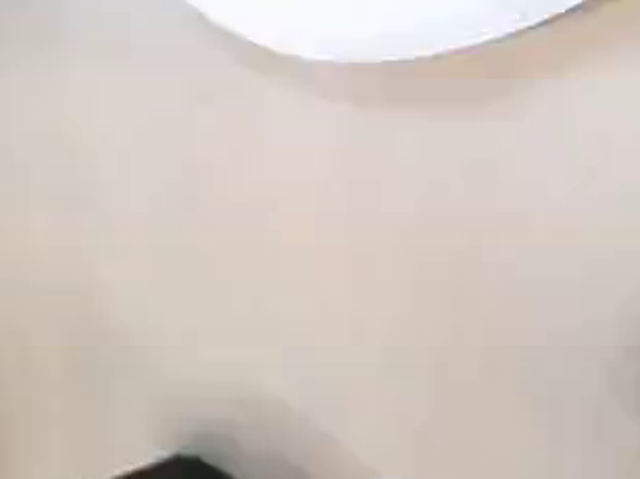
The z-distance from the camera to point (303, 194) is 0.15 metres.
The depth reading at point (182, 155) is 0.18 metres.
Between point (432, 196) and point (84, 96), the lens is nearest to point (432, 196).
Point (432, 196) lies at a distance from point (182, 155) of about 0.07 metres.
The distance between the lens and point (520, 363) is 0.14 metres.
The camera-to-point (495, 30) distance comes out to 0.11 metres.
